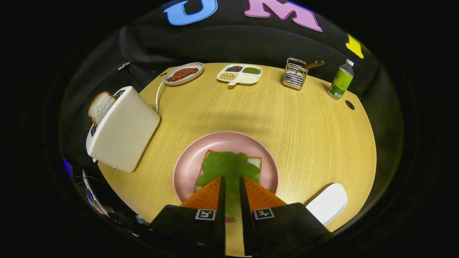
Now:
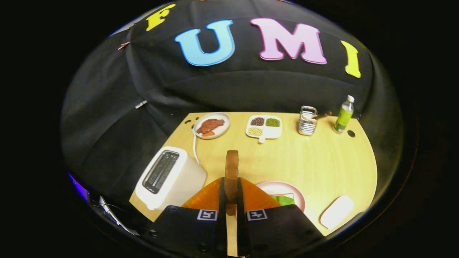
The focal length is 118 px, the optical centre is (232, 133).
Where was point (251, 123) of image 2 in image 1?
[226, 70]
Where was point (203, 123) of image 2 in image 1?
[175, 72]
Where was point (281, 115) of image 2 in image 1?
[264, 67]
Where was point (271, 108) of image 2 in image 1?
[255, 61]
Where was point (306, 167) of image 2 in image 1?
[286, 122]
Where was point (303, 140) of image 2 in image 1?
[287, 92]
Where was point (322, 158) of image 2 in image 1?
[310, 116]
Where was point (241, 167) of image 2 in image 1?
[200, 112]
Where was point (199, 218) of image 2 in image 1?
on the gripper
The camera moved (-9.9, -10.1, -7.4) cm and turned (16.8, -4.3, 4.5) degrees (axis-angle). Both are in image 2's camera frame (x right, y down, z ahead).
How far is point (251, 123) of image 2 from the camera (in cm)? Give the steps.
In image 1: (226, 70)
Lens distortion: too large to triangulate
Depth by eye: about 56.2 cm
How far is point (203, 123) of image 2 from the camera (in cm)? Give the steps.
In image 1: (175, 72)
Lens distortion: too large to triangulate
Depth by eye: about 63.0 cm
